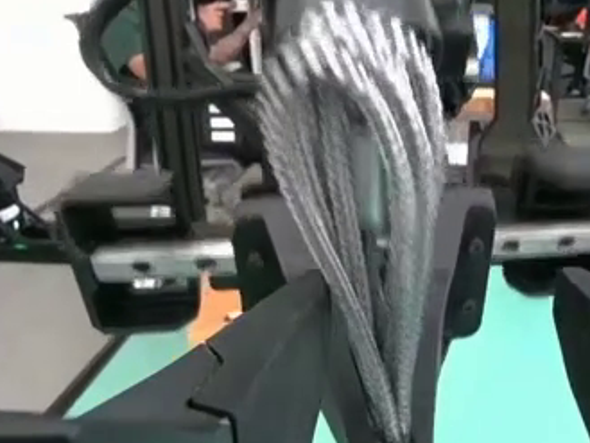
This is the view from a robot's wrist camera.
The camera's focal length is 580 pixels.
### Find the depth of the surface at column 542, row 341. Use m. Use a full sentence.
The surface at column 542, row 341 appears at a camera distance of 0.480 m.

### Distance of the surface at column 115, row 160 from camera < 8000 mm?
Yes

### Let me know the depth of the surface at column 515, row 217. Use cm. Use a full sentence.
The surface at column 515, row 217 sits 19.4 cm from the camera.

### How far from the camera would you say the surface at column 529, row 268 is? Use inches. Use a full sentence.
The camera is separated from the surface at column 529, row 268 by 7.9 in.

